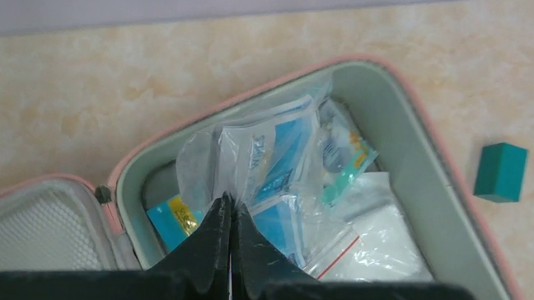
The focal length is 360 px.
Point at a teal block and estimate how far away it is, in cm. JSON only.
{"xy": [503, 157], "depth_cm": 31.7}
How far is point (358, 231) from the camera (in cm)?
29.5
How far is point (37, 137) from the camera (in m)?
0.313
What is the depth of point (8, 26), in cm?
31.9
